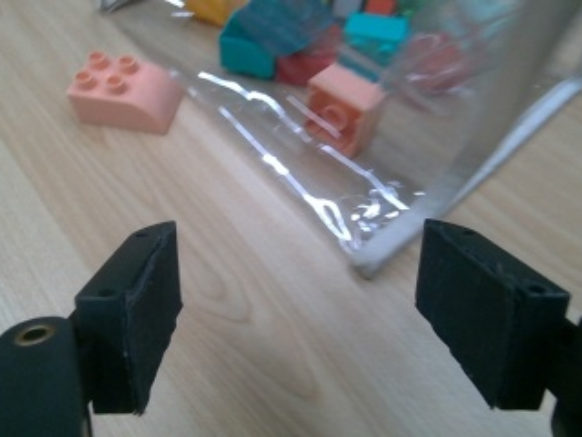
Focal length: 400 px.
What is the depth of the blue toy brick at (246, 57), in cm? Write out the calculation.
Real span ≈ 3.3 cm
Edge pixels: (223, 31), (264, 78)
Apparent span = √((264 - 223)² + (78 - 31)²) = 62 px
Distance = focal length × real span / apparent span = 400 × 3.3 / 62 = 21.3 cm
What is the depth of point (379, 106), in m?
0.183
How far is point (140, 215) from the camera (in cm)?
17.7
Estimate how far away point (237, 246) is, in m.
0.170
